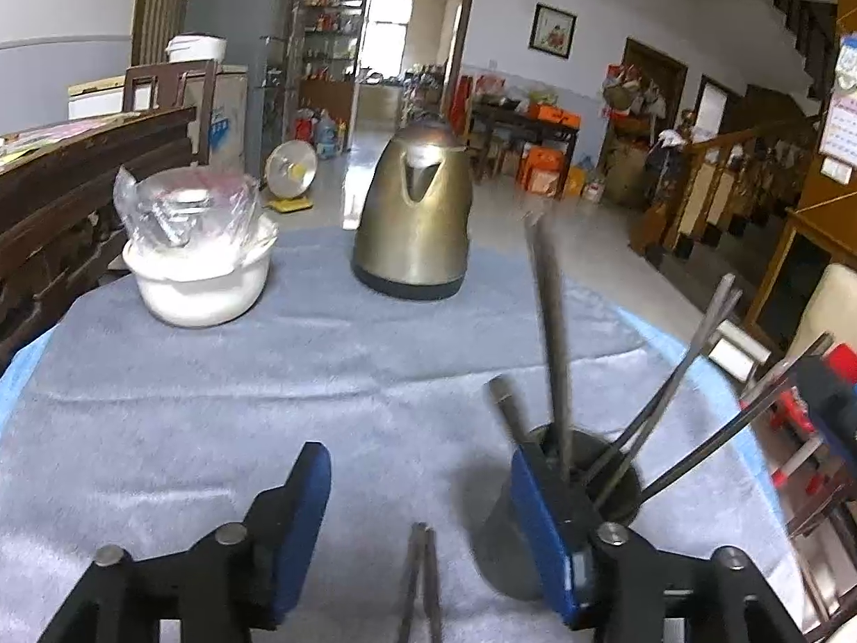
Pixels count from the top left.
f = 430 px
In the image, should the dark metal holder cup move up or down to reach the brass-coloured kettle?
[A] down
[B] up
B
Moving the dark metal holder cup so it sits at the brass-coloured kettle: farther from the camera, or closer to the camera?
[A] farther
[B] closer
A
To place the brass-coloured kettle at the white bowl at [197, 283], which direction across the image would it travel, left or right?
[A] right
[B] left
B
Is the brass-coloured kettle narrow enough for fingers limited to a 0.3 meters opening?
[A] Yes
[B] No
A
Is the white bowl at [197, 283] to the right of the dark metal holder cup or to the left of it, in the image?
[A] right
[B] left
B
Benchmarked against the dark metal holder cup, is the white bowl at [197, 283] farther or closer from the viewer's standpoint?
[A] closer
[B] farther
B
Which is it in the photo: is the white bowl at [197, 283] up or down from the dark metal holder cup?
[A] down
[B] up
B
